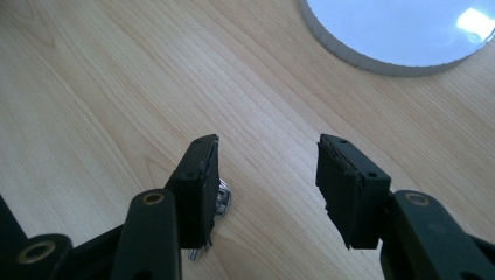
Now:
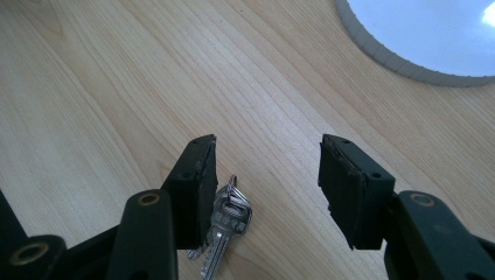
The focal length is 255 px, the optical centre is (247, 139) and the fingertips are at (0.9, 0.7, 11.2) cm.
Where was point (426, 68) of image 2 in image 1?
[380, 60]
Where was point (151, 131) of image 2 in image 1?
[138, 128]
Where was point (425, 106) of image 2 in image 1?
[383, 95]
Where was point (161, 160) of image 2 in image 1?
[148, 154]
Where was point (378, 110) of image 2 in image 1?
[342, 100]
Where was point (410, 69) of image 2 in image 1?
[367, 62]
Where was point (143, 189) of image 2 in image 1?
[131, 182]
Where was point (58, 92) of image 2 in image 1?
[51, 98]
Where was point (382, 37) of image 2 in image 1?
[341, 36]
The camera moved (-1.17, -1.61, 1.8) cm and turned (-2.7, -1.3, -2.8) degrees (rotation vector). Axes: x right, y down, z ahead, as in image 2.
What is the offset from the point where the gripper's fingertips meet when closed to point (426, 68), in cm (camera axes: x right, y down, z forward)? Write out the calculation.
Same point in image 1: (380, 60)
Lens distortion: small
Corrected for the turn = (380, 60) rotated by (2.7, 1.3, 2.8) degrees = (394, 53)
Shift in x = 394 − 426 = -32 px
Pixels from centre = 394 − 247 = 147 px
Depth = (focal length × move right − pixels from centre × move ahead) ÷ shift = (255 × (-1.17) − 147 × 1.8) ÷ (-32) = (-298.35 − 264.6) ÷ (-32) = -562.95 ÷ (-32) = 17.6 cm
Right of the camera ≈ 12.6 cm
Down from the camera ≈ -5.0 cm
From the fingertips = (right, down, depth) − fingertips = (12.6, -5.0, 17.6) − (0.9, 0.7, 11.2) = (11.7, -5.7, 6.4) cm
Between the fingers? no
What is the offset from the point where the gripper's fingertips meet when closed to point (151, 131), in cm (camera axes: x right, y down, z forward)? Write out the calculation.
Same point in image 1: (138, 128)
Lens distortion: small
Corrected for the turn = (138, 128) rotated by (2.7, 1.3, 2.8) degrees = (145, 111)
Shift in y = 111 − 131 = -20 px
Pixels from centre = 111 − 139 = -28 px
Depth = (focal length × move down − pixels from centre × move ahead) ÷ shift = (255 × (-1.61) − (-28) × 1.8) ÷ (-20) = (-410.55 − (-50.4)) ÷ (-20) = -360.15 ÷ (-20) = 18.0 cm
Right of the camera = (x − centre x) × depth ÷ focal length = (151 − 247) × 18.0 ÷ 255 = -6.8 cm
Down from the camera = (y − centre y) × depth ÷ focal length = (131 − 139) × 18.0 ÷ 255 = -0.6 cm
From the fingertips = (right, down, depth) − fingertips = (-6.8, -0.6, 18.0) − (0.9, 0.7, 11.2) = (-7.7, -1.3, 6.8) cm
Between the fingers? no
